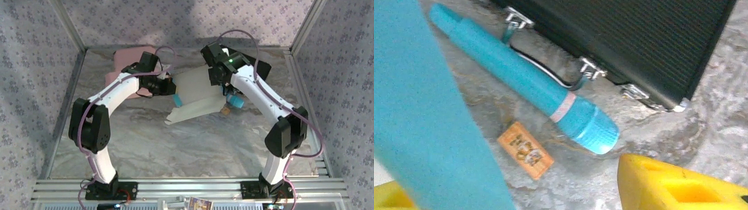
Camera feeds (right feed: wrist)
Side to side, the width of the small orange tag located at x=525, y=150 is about 2.9 cm.
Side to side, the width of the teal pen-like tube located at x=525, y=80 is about 3.4 cm.
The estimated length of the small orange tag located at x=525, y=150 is 6.0 cm.
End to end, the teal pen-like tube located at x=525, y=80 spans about 23.3 cm.
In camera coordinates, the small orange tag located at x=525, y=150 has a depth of 28.3 cm.
